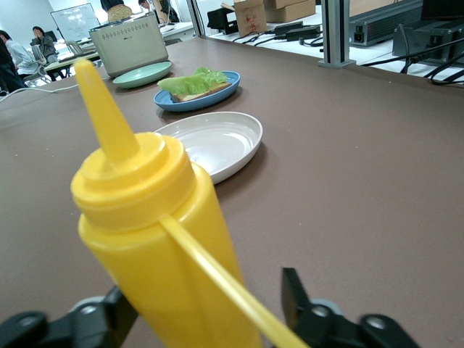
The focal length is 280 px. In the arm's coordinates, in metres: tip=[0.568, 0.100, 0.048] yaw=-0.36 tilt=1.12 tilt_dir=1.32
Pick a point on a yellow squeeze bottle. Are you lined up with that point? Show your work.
Yellow squeeze bottle: at (139, 180)
Spot straight below the gripper: (236, 326)
Offset right in the image ≈ 0.006 m (measured parallel to the ground, though from here the point appears left of the landing spot)
Offset up in the image ≈ -0.037 m (measured parallel to the ground, though from here the point appears above the landing spot)
Image right, in the arm's axes = (cos(yaw), sin(yaw)) = (cos(-0.36), sin(-0.36)) = (0.936, -0.352)
Image up, in the arm's axes = (-sin(yaw), cos(yaw)) = (0.352, 0.936)
Move = offset right * image right + offset up * image up = 0.006 * (0.936, -0.352) + (-0.037) * (0.352, 0.936) = (-0.007, -0.037) m
Target = tip + move = (0.568, 0.100) + (-0.007, -0.037) = (0.561, 0.063) m
Distance to move = sqrt((-0.007)^2 + (-0.037)^2) = 0.038 m
Lined up (within 0.02 m)? 0.038 >= 0.02, so no
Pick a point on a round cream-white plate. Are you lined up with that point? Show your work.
Round cream-white plate: at (221, 141)
Spot straight below the gripper: (236, 326)
Offset right in the image ≈ -0.015 m
Offset up in the image ≈ 0.273 m
Image right, in the arm's axes = (cos(yaw), sin(yaw)) = (cos(-0.36), sin(-0.36)) = (0.936, -0.352)
Image up, in the arm's axes = (-sin(yaw), cos(yaw)) = (0.352, 0.936)
Move = offset right * image right + offset up * image up = -0.015 * (0.936, -0.352) + 0.273 * (0.352, 0.936) = (0.082, 0.261) m
Target = tip + move = (0.568, 0.100) + (0.082, 0.261) = (0.650, 0.361) m
Distance to move = sqrt(0.082^2 + 0.261^2) = 0.274 m
Lined up (within 0.02 m)? 0.274 >= 0.02, so no
